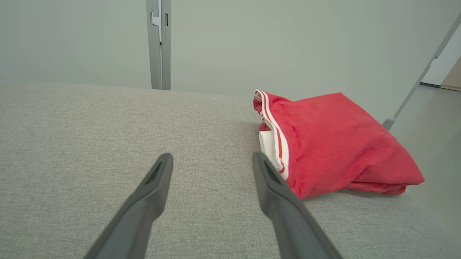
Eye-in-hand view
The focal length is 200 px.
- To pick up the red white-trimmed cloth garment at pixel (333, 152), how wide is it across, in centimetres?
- 17.6 centimetres
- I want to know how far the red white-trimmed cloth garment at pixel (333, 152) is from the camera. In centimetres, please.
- 23.8 centimetres
